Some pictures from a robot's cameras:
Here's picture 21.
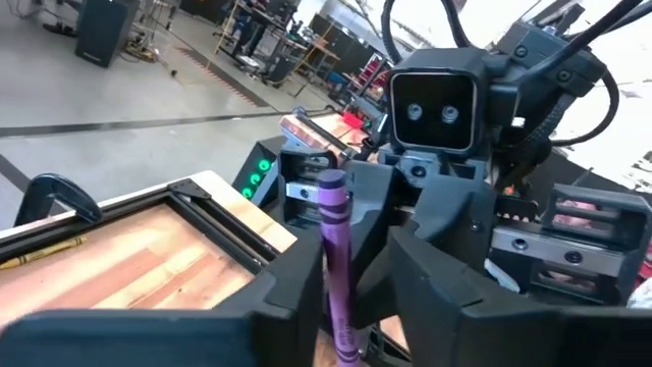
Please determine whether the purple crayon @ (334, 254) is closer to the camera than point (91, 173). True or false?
True
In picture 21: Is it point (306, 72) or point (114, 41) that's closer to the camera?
It looks like point (114, 41) is nearer.
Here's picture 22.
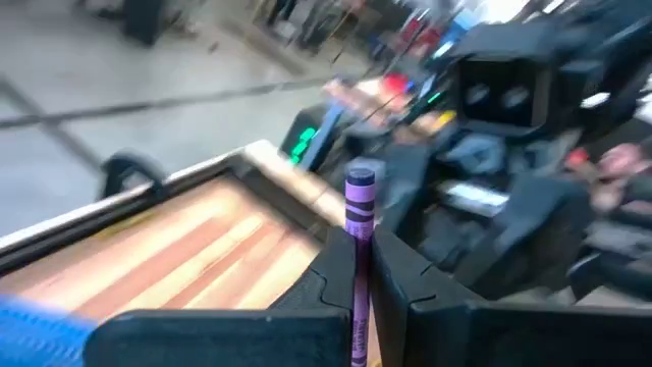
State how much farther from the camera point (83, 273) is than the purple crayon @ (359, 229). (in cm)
The gap is 26.1 cm.
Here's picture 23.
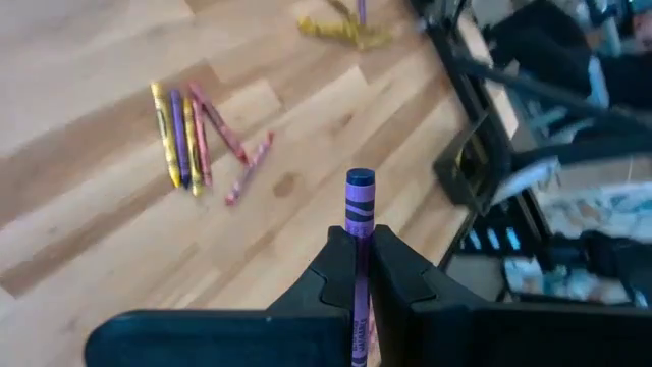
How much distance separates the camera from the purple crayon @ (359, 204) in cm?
The camera is 9.4 cm from the purple crayon @ (359, 204).
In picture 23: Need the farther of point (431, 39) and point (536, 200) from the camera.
Point (536, 200) lies farther out.
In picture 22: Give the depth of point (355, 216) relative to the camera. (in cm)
That's 9.5 cm.
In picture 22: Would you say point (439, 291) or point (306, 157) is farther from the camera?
Point (306, 157) is farther.
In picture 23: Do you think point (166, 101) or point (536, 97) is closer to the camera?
That's point (166, 101).
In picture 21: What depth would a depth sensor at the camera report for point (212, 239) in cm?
57.8 cm or so.
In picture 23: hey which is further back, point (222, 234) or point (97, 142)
Point (222, 234) is more distant.
